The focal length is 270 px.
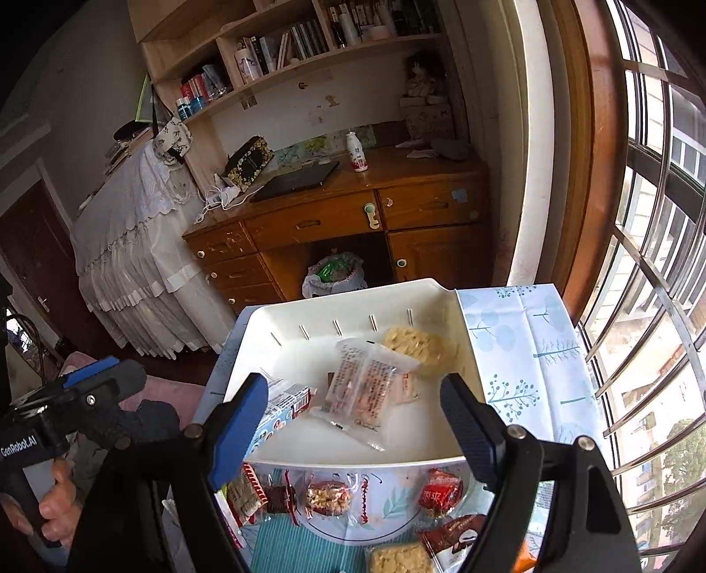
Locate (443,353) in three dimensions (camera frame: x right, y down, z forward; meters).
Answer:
(0.131, 0.073, 0.377)

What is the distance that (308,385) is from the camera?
40.4cm

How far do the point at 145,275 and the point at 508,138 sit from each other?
1.495 meters

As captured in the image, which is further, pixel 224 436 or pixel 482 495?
pixel 482 495

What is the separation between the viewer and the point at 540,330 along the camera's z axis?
1.156 feet

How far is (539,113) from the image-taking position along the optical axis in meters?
0.321

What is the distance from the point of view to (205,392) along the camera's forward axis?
43.8 centimetres

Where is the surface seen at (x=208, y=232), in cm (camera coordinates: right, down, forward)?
(-58.6, -28.5, 94.4)

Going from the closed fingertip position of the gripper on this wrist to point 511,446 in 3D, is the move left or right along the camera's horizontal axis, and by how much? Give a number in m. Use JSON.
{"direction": "right", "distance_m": 0.047}

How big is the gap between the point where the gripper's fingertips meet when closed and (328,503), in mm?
226

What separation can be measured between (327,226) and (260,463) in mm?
762

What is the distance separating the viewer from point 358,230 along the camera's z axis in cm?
87.0

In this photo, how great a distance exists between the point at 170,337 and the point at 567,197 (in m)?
1.907

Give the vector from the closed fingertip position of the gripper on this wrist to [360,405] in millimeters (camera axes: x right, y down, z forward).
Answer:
(6, 87, 180)

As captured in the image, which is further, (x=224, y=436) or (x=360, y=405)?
(x=360, y=405)

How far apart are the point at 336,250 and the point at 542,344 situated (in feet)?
3.790

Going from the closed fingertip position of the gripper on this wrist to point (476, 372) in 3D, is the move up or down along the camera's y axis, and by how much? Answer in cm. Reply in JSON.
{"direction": "down", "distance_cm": 3.8}

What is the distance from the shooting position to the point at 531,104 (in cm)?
30.4

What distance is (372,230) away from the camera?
0.863 metres

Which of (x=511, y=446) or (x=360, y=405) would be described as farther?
(x=360, y=405)

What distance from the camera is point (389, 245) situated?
0.898m

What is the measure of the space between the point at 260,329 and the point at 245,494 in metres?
0.263

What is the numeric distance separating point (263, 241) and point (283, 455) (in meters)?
0.805

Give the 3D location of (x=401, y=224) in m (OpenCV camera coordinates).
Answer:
(0.151, -0.253, 0.831)

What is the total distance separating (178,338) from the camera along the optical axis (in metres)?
1.387

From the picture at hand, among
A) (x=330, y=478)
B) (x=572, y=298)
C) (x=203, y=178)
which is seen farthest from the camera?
(x=203, y=178)

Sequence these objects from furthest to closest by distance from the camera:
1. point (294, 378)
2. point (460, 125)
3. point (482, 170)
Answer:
point (460, 125)
point (482, 170)
point (294, 378)
